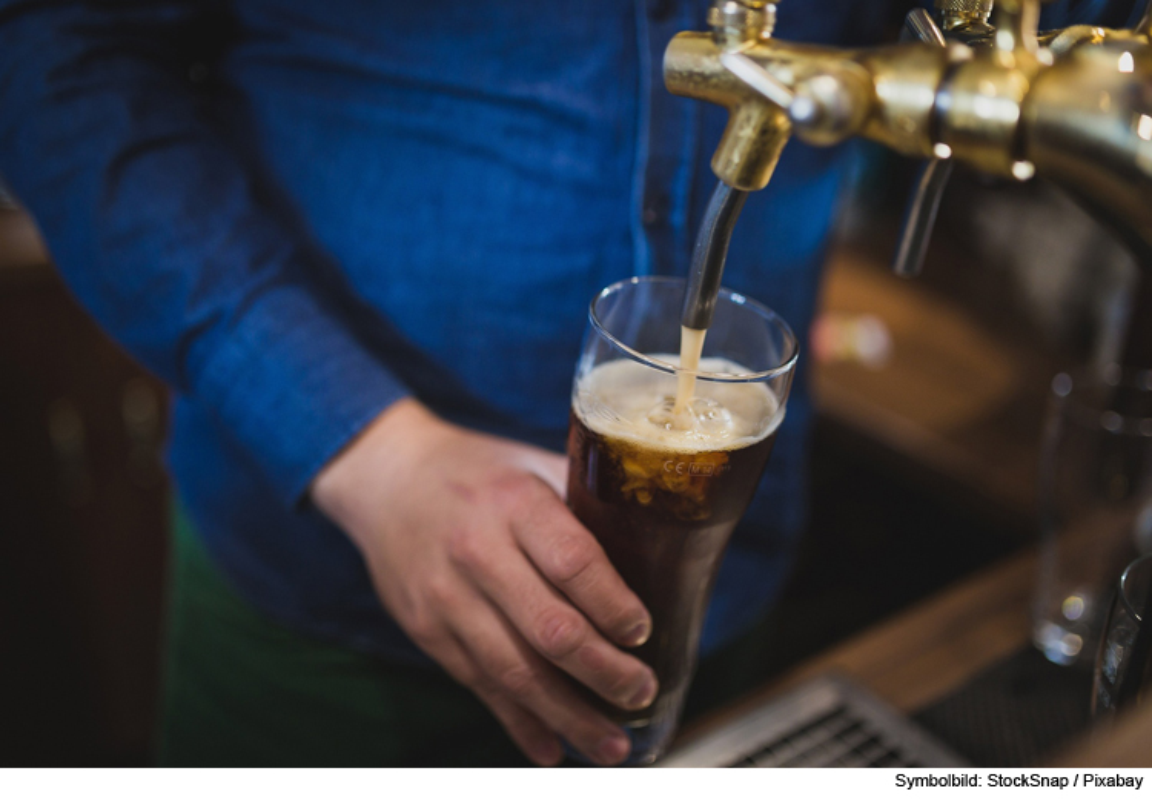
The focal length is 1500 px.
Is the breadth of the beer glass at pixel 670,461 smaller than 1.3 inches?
no
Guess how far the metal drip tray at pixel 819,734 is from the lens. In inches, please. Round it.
Its depth is about 26 inches.
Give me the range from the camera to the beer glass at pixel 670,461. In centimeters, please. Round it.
It's 54 centimeters away.
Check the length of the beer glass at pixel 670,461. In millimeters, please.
It's about 180 millimeters long.
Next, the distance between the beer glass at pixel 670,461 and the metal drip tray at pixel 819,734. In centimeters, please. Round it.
I get 19 centimeters.
